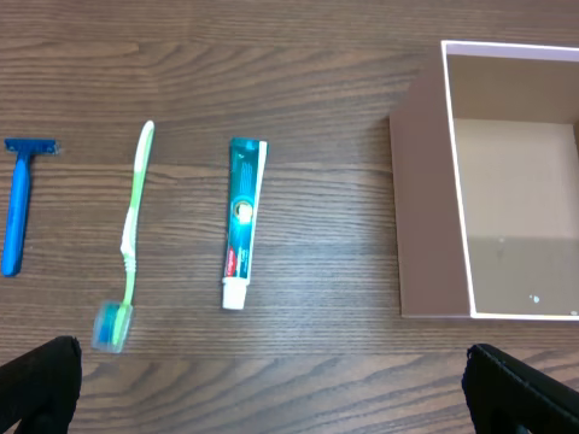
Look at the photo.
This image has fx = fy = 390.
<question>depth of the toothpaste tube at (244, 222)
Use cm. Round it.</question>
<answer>31 cm</answer>
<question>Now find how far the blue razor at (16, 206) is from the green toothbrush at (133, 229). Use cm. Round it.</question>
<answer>9 cm</answer>
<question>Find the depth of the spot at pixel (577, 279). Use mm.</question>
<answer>348 mm</answer>
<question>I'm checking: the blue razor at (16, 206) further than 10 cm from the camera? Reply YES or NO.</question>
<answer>YES</answer>
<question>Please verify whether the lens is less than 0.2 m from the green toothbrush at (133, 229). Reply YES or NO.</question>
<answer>NO</answer>
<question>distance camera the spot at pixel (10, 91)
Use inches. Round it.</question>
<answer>13 in</answer>
